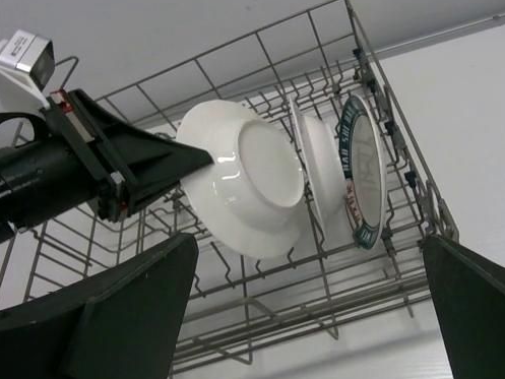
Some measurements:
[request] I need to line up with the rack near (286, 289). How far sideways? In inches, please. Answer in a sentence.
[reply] The TCP must translate sideways to align with the rack near (286, 289), by 1.3 in to the left.
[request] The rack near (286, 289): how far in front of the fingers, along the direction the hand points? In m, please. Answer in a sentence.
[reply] To be level with the rack near (286, 289), the gripper must still advance 0.164 m.
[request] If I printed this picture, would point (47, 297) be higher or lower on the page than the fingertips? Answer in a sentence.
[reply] In the picture, point (47, 297) appears lower than the fingertips.
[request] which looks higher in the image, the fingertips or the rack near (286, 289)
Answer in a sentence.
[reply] The fingertips are higher in the image.
